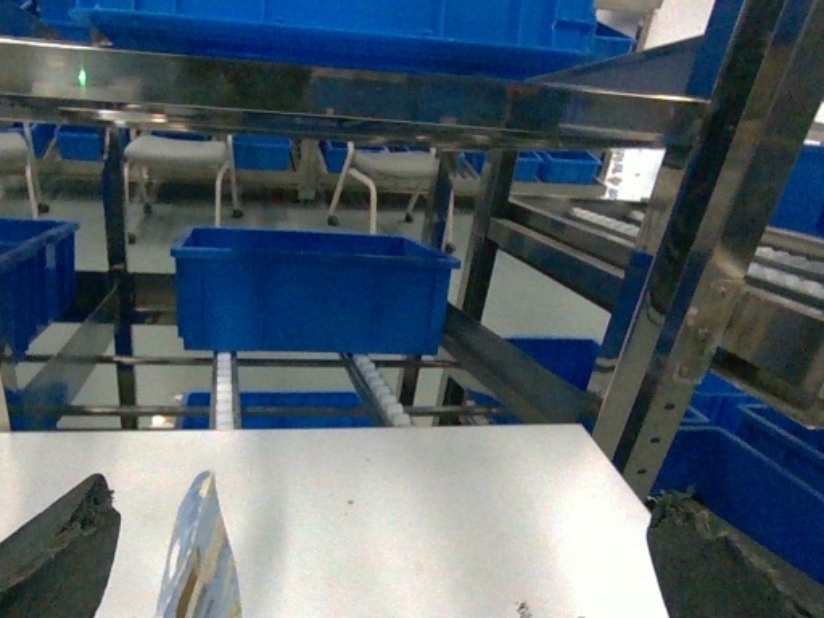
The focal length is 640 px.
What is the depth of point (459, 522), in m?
0.556
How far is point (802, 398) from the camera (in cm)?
63.1
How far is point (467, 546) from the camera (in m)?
0.532
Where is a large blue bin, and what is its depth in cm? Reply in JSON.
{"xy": [258, 290], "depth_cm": 103.6}
